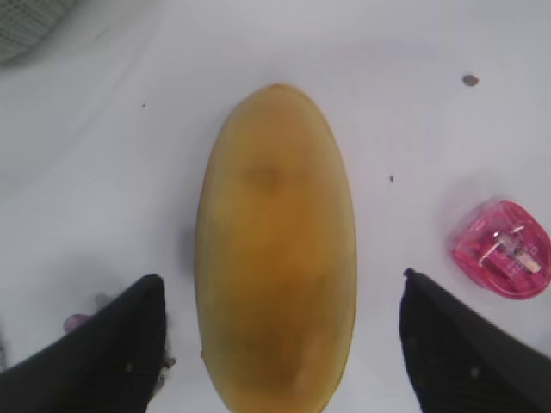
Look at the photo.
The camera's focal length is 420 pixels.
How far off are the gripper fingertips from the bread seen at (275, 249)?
I estimate 0.017 metres.
